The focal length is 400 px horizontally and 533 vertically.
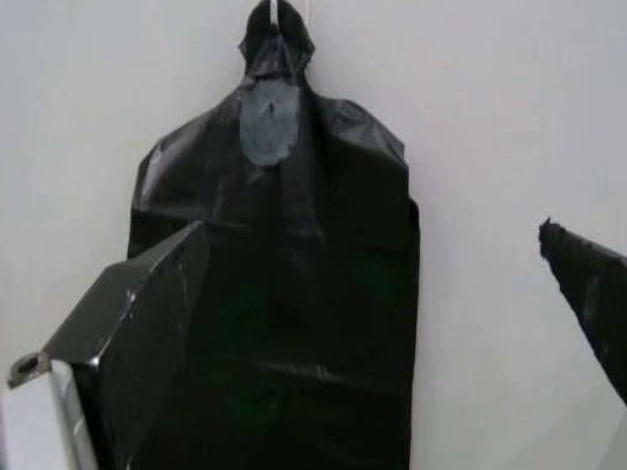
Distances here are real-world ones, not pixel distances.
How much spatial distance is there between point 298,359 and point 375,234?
0.401ft

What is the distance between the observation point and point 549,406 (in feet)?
1.202

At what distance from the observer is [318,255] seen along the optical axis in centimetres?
38.6

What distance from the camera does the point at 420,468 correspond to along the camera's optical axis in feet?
1.315

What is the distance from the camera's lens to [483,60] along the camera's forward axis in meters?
0.369

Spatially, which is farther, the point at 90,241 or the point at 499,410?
the point at 90,241

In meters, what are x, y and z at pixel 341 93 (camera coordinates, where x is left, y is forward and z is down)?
(-0.029, 0.404, -0.109)

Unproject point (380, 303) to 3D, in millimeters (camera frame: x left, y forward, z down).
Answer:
(-65, 379, 49)

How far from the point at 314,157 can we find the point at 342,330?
0.422 feet

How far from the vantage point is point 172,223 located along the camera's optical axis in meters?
0.413

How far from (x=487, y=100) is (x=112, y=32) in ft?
1.375

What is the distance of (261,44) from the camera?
386mm

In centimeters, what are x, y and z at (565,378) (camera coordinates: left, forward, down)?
(-23.9, 36.2, 10.1)

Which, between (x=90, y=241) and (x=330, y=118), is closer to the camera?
(x=330, y=118)

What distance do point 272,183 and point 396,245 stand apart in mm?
126

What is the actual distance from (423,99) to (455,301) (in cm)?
15.3

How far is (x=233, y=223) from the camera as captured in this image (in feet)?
1.312

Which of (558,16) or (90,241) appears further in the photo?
(90,241)

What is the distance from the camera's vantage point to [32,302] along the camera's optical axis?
516 millimetres

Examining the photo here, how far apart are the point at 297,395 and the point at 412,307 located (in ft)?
0.433

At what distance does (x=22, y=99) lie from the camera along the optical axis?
0.502 m
